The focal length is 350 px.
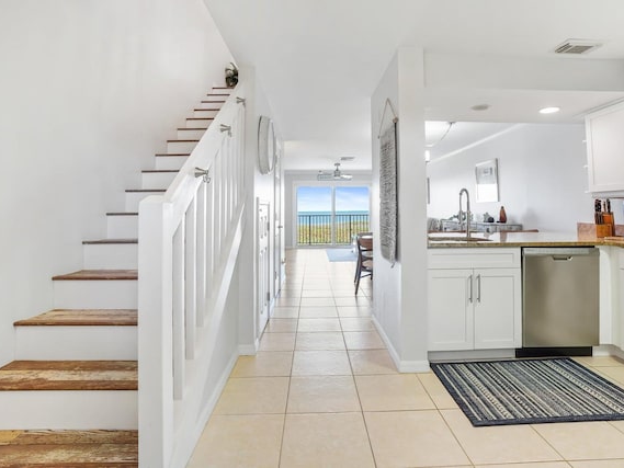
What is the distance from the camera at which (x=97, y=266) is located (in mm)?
2359

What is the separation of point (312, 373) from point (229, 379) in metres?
0.59

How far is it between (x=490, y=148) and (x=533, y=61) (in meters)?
3.65

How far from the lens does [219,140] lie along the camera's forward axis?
210cm

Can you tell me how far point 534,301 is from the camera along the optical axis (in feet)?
8.83

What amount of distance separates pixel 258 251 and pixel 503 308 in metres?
2.11

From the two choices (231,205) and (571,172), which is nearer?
(231,205)

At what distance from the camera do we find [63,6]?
215 centimetres

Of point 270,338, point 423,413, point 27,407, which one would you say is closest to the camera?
point 27,407

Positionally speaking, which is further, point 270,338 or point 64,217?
point 270,338

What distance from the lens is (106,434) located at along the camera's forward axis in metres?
1.60

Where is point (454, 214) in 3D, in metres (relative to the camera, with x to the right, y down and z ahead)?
(3.25, -0.45, 7.78)

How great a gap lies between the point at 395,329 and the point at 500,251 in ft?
3.41

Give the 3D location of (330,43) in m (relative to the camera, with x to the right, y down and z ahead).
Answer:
(0.14, -1.42, 2.59)

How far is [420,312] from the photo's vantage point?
2601 mm

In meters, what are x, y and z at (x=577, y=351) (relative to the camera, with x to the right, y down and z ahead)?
(2.18, 0.96, 2.76)

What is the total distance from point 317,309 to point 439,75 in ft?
9.51

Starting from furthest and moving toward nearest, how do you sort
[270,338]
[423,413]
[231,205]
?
[270,338], [231,205], [423,413]

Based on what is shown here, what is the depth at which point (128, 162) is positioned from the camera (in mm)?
2880

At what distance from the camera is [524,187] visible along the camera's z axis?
5.13 m

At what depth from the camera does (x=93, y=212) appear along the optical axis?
8.04 ft

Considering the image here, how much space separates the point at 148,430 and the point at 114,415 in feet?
1.28

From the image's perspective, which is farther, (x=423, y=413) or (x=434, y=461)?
(x=423, y=413)
